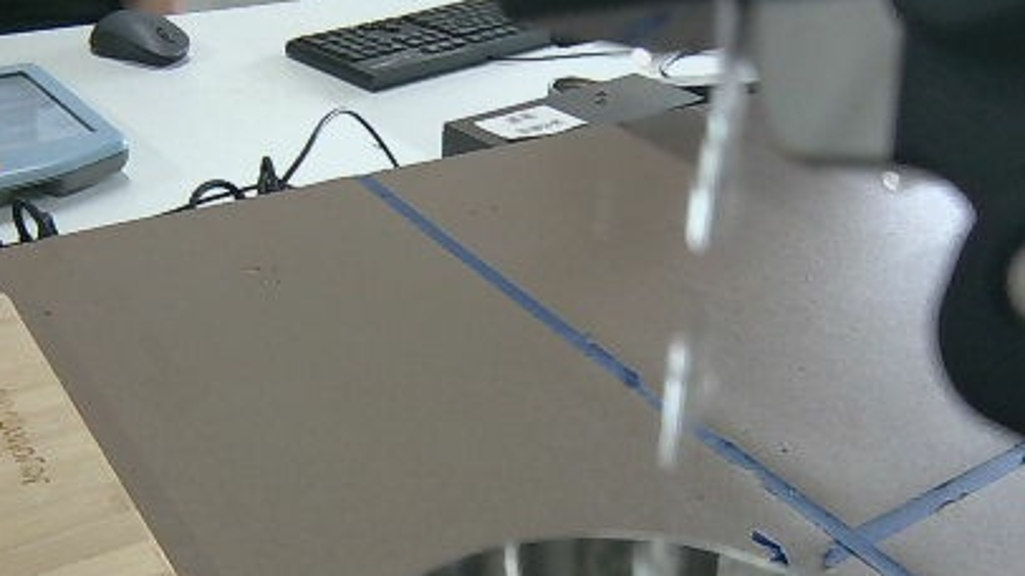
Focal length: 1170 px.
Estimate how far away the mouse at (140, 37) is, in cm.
115.8
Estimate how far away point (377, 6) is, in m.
1.386
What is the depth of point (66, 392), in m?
0.512
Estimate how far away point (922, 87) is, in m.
0.079
